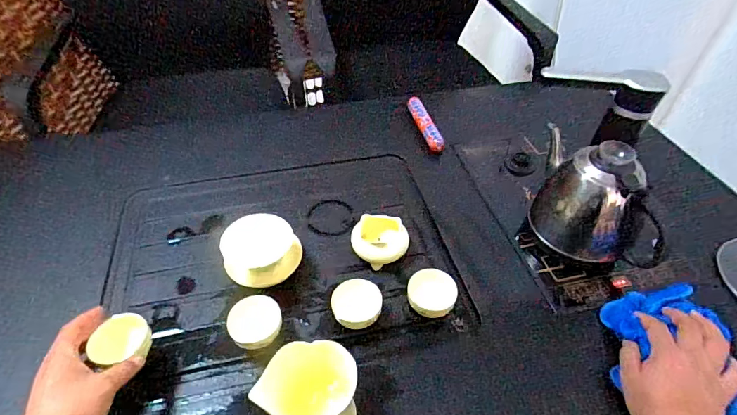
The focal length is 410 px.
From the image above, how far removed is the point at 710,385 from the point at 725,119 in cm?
60.8

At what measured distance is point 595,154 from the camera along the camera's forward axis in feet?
1.723

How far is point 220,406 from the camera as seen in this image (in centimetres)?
44.5

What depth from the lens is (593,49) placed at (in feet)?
3.664

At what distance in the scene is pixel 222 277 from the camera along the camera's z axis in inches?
21.97

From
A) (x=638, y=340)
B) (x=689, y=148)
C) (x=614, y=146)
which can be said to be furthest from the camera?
(x=689, y=148)

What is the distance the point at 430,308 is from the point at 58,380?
0.371 metres

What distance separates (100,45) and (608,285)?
4.029 feet

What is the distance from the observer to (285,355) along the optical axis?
37.3 centimetres

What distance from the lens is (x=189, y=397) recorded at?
45.2cm

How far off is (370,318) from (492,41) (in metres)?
1.331

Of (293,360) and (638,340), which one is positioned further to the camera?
(638,340)

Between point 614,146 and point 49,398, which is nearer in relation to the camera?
point 49,398

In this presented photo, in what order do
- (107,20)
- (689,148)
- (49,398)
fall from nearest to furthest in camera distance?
1. (49,398)
2. (689,148)
3. (107,20)

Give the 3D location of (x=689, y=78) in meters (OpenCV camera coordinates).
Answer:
(0.696, -0.280, 0.890)

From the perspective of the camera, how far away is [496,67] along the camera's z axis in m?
1.458

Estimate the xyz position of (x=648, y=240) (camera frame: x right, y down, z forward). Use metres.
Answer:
(0.351, 0.042, 0.513)

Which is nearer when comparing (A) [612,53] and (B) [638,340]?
(B) [638,340]

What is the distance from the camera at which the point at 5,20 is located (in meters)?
0.888

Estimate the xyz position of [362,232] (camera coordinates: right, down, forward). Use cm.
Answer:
(-0.8, 3.5, 57.6)

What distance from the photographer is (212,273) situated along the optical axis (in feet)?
1.851

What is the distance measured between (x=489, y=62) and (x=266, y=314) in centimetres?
133.8

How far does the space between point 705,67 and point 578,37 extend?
36.5cm
